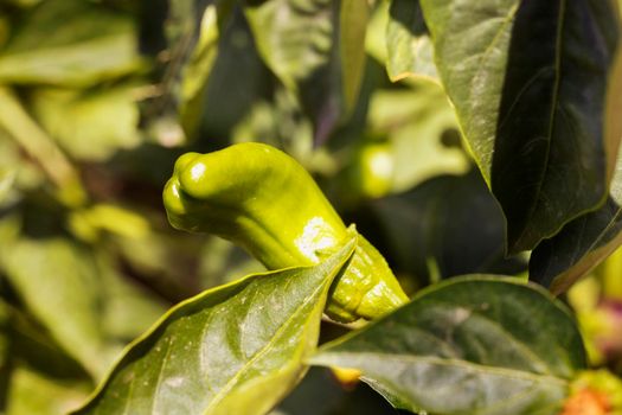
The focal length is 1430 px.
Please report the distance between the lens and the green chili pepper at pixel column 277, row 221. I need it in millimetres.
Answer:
Looks like 410 millimetres.
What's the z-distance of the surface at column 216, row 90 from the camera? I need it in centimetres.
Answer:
Maybe 59.1 centimetres.
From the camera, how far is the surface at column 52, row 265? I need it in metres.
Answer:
Maybe 0.594 metres.
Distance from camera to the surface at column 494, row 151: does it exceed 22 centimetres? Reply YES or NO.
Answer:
YES
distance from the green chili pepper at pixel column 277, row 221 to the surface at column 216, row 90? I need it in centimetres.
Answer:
Best guess: 19.0 centimetres.
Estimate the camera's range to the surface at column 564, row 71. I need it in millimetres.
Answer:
It's roughly 377 millimetres from the lens.
